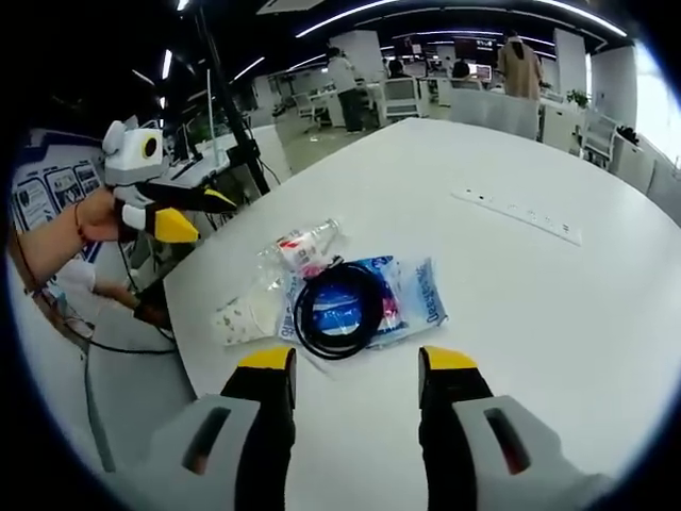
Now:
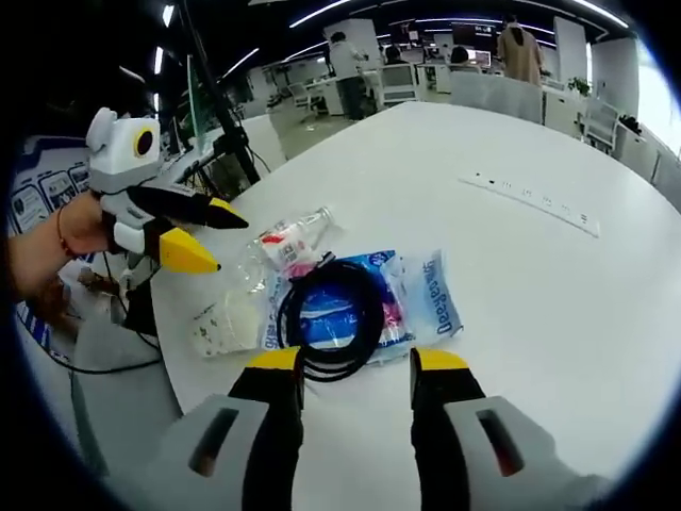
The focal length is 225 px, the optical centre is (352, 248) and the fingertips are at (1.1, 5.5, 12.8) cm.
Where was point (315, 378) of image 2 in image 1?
[326, 357]
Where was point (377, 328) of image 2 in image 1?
[377, 318]
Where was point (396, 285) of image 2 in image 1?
[393, 284]
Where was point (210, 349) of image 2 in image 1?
[231, 338]
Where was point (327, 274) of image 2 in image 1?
[336, 274]
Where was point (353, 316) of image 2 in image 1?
[358, 308]
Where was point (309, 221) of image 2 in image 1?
[319, 230]
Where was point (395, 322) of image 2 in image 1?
[392, 313]
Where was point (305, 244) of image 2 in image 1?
[317, 249]
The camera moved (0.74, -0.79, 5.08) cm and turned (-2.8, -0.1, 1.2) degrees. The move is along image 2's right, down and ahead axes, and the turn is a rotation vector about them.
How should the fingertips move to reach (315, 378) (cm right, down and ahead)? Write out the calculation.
Match in image 1: (326, 357)
Lens distortion: too large to triangulate
Estimated depth ≈ 16.9 cm
Right of the camera ≈ -3.2 cm
Down from the camera ≈ 11.3 cm
From the fingertips = (right, down, depth) - fingertips = (-3.2, 11.3, 16.9) - (1.1, 5.5, 12.8) = (-4.3, 5.8, 4.1) cm
Is that point where the fingertips would close? no
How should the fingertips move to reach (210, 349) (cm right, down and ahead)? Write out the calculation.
Match in image 1: (231, 338)
Lens distortion: too large to triangulate
Estimated depth ≈ 19.5 cm
Right of the camera ≈ -16.0 cm
Down from the camera ≈ 11.4 cm
From the fingertips = (right, down, depth) - fingertips = (-16.0, 11.4, 19.5) - (1.1, 5.5, 12.8) = (-17.1, 5.9, 6.7) cm
Is that point where the fingertips would close? no
